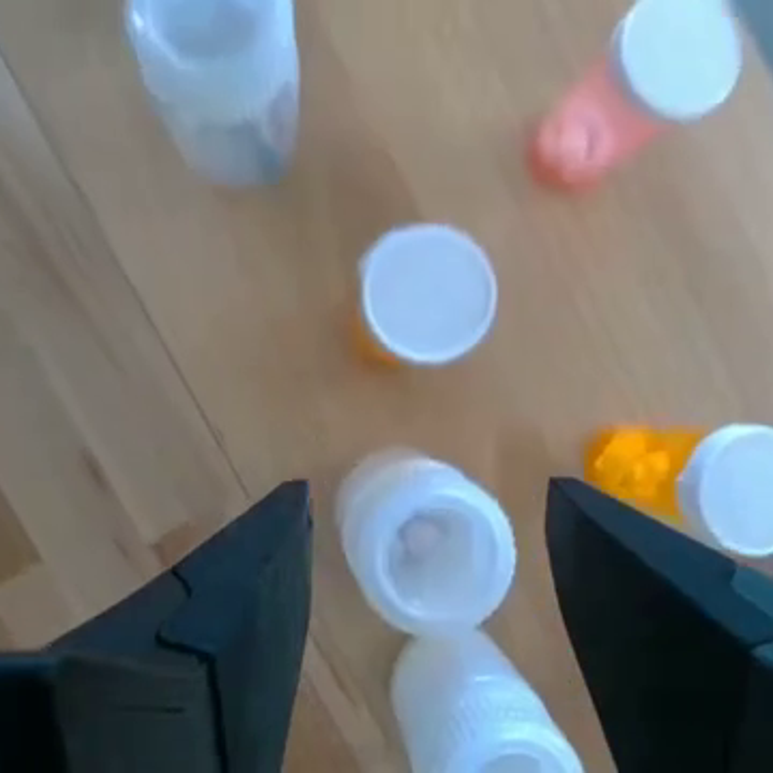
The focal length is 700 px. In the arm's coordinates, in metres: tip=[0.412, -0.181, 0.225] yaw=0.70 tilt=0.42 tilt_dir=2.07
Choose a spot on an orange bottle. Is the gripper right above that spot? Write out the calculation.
Orange bottle: pixel (424, 299)
Where the gripper would land: (390, 473)
Gap right in the image ≈ 0.000 m
Gap up in the image ≈ 0.035 m
Image right, in the arm's axes = (cos(yaw), sin(yaw)) = (cos(0.70), sin(0.70)) = (0.765, 0.644)
Image up, in the arm's axes = (-sin(yaw), cos(yaw)) = (-0.644, 0.765)
Move = gap right × image right + gap up × image up = 0.000 × (0.765, 0.644) + 0.035 × (-0.644, 0.765) = (-0.023, 0.027) m
Target = tip + move = (0.412, -0.181) + (-0.023, 0.027) = (0.389, -0.154) m
Length of the move = √((-0.023)² + 0.027²) = 0.035 m
Lined up (within 0.02 m)? 0.035 ≥ 0.02, so no
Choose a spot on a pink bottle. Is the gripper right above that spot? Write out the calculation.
Pink bottle: pixel (643, 86)
Where the gripper would land: (390, 473)
Gap right in the image ≈ 0.048 m
Gap up in the image ≈ 0.084 m
Image right, in the arm's axes = (cos(yaw), sin(yaw)) = (cos(0.70), sin(0.70)) = (0.765, 0.644)
Image up, in the arm's axes = (-sin(yaw), cos(yaw)) = (-0.644, 0.765)
Move = gap right × image right + gap up × image up = 0.048 × (0.765, 0.644) + 0.084 × (-0.644, 0.765) = (-0.017, 0.095) m
Target = tip + move = (0.412, -0.181) + (-0.017, 0.095) = (0.395, -0.086) m
Length of the move = √((-0.017)² + 0.095²) = 0.097 m
Lined up (within 0.02 m)? 0.097 ≥ 0.02, so no
